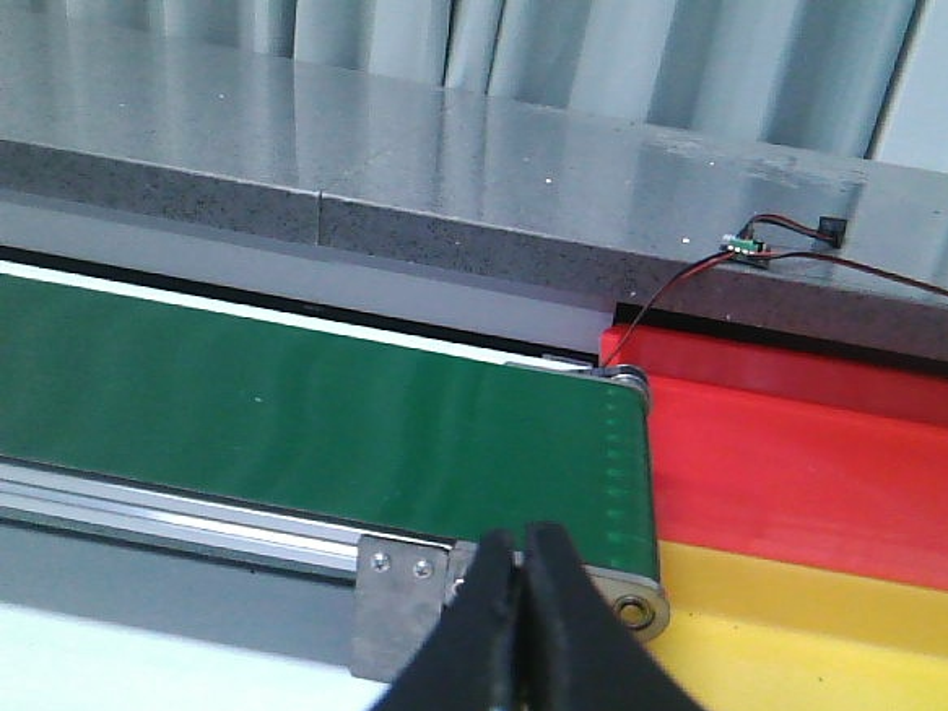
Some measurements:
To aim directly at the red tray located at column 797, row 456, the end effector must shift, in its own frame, down.
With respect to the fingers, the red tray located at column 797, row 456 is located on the right.
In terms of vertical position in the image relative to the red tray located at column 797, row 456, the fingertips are further down.
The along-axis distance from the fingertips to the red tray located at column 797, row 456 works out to 37.1 cm.
